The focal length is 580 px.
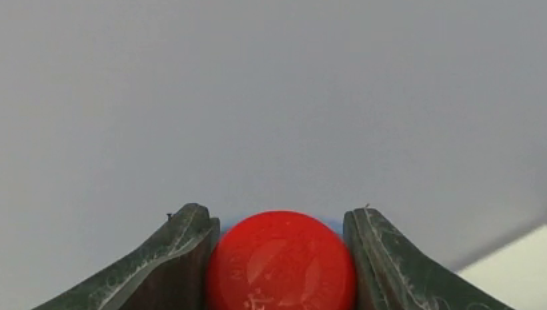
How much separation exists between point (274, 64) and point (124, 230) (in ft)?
0.535

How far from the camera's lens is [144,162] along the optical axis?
39.7 centimetres

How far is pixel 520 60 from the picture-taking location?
1.418ft

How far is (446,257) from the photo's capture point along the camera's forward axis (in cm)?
53.8

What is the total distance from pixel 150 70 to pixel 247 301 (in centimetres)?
27.6

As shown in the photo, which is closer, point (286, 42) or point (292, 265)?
point (292, 265)

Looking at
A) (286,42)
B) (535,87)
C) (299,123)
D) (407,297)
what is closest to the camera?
(407,297)

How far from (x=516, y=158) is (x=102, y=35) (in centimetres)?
35.1

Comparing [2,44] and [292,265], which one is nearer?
[292,265]

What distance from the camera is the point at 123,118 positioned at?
0.375 meters

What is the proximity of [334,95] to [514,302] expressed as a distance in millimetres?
261

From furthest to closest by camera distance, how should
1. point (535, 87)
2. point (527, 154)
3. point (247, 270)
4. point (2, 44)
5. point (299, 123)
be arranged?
point (527, 154) > point (535, 87) > point (299, 123) > point (2, 44) > point (247, 270)

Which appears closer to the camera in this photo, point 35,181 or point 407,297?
point 407,297

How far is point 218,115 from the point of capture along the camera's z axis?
0.392 m

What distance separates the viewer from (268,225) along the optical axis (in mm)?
117

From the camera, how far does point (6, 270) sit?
16.47 inches

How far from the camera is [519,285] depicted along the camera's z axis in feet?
1.683

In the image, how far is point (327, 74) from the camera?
396mm

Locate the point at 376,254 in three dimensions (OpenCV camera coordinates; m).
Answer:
(0.019, 0.018, 0.106)

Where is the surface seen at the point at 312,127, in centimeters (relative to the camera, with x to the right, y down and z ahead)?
(2.9, -2.0, 41.7)

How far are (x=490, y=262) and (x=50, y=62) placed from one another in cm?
42.1

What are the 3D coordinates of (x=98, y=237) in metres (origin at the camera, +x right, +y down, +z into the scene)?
(-0.126, 0.059, 0.422)

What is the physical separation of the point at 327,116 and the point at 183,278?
1.062 feet
